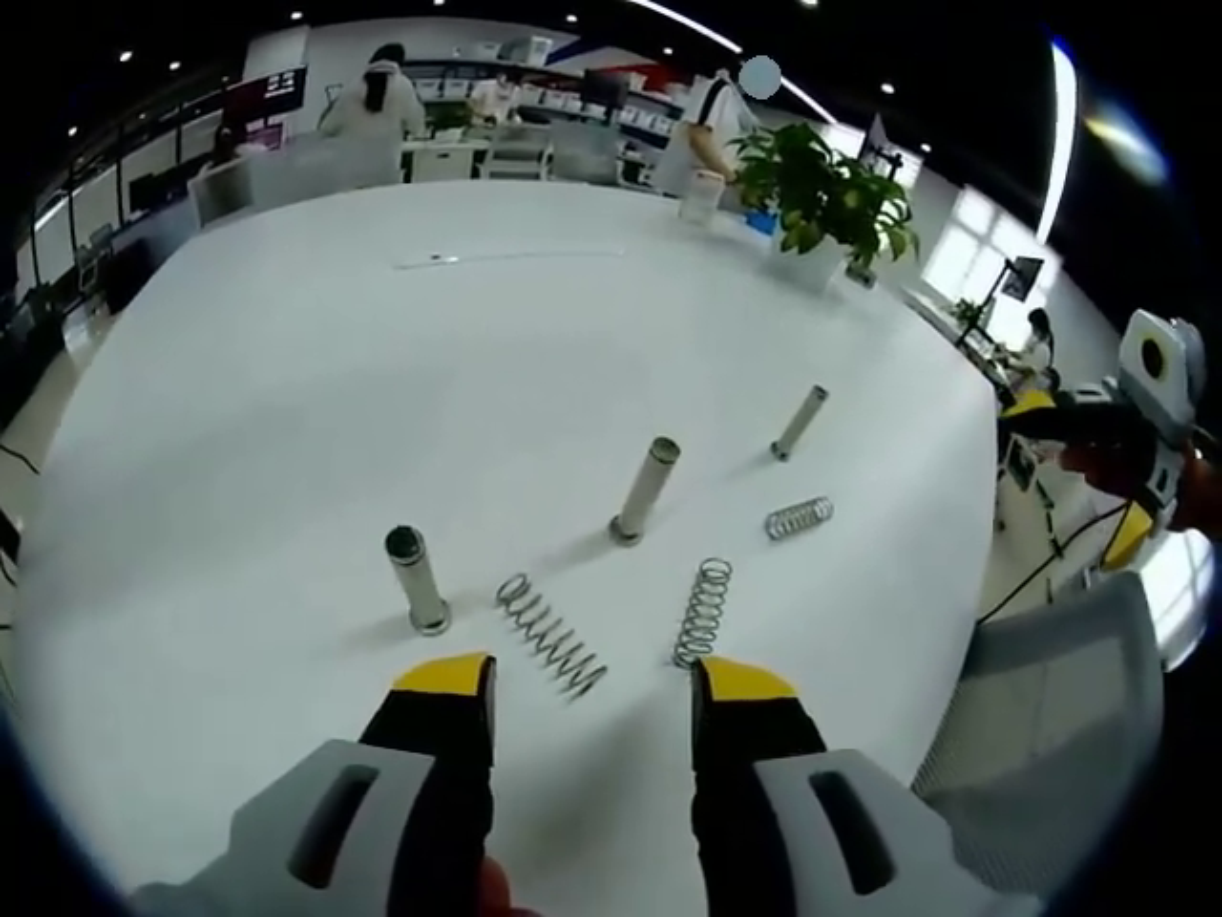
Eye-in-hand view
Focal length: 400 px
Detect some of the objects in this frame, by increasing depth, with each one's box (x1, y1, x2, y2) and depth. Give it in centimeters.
metal cylindrical pin: [384, 525, 451, 636]; 10.0 cm
metal spring: [495, 573, 607, 699]; 14.7 cm
metal spring: [672, 558, 733, 669]; 16.5 cm
metal cylindrical pin: [609, 437, 682, 546]; 18.2 cm
metal spring: [764, 497, 834, 541]; 21.4 cm
metal cylindrical pin: [769, 384, 829, 460]; 25.7 cm
green potted plant: [735, 122, 918, 292]; 49.8 cm
white cup: [680, 170, 726, 225]; 71.5 cm
gray mesh chair: [550, 122, 621, 187]; 173.9 cm
gray mesh chair: [481, 124, 552, 180]; 209.5 cm

